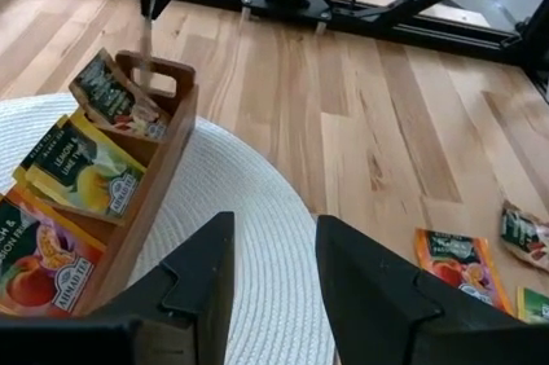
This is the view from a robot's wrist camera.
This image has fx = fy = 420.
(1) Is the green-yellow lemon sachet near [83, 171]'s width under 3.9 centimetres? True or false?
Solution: False
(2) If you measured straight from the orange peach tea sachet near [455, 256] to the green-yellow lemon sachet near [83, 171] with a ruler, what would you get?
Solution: 29.0 centimetres
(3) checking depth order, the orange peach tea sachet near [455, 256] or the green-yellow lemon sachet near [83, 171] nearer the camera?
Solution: The green-yellow lemon sachet
